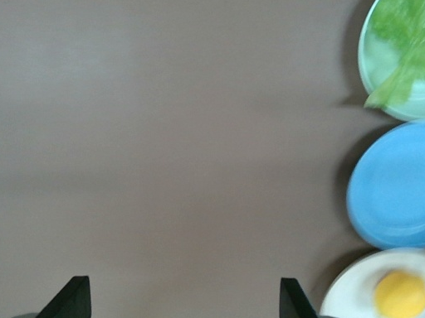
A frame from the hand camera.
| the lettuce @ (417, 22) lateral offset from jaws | 0.274m right |
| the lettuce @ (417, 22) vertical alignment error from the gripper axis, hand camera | 0.230m up |
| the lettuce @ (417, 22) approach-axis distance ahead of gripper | 0.254m |
